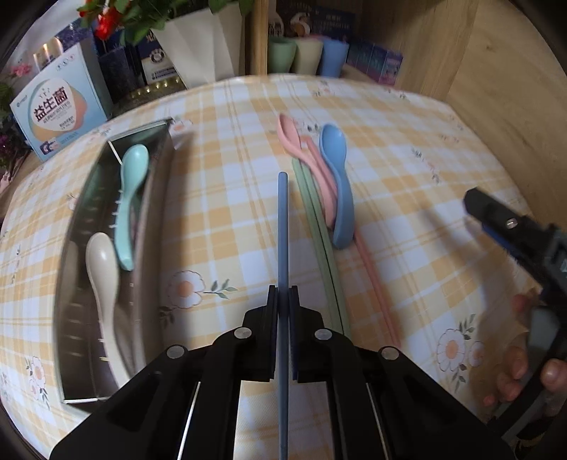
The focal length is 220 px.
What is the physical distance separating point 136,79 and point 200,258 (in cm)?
60.6

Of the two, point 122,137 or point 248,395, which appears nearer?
point 248,395

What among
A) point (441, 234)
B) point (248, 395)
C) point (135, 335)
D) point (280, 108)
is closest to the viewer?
point (135, 335)

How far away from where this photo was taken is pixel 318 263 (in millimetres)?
163

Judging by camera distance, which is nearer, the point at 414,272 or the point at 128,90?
the point at 414,272

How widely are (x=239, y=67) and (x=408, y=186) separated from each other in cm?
36.7

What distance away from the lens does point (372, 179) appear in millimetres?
215

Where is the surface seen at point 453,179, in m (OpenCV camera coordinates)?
(0.245, -0.080, 0.233)

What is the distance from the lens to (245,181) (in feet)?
0.665

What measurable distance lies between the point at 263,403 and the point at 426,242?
0.196 m

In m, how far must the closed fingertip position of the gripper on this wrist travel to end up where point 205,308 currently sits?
0.059

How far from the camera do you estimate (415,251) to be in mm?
174

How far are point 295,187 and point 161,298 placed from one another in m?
0.151

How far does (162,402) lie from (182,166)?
8.82 inches

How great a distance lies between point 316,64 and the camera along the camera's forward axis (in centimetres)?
36.9

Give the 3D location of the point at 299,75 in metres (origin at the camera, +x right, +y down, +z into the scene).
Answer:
(0.033, -0.309, 0.339)

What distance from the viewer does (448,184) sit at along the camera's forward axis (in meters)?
0.224

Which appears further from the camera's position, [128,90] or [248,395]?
[128,90]

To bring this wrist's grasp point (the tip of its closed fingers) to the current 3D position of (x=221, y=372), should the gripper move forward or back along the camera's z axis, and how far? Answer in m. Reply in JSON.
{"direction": "back", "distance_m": 0.073}

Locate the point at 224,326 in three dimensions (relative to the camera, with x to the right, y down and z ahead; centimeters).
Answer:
(-4.0, 6.3, 13.7)

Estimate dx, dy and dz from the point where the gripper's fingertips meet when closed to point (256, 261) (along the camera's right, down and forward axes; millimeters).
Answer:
(-19, -15, 33)

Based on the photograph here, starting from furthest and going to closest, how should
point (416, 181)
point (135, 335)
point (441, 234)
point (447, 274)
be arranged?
point (416, 181) → point (441, 234) → point (447, 274) → point (135, 335)

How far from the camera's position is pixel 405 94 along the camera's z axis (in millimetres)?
384

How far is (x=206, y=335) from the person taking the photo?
0.133 m

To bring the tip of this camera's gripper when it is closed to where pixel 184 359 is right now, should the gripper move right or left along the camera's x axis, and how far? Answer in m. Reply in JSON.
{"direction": "left", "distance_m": 0.034}

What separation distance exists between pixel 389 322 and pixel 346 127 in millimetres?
249

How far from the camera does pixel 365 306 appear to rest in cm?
14.8
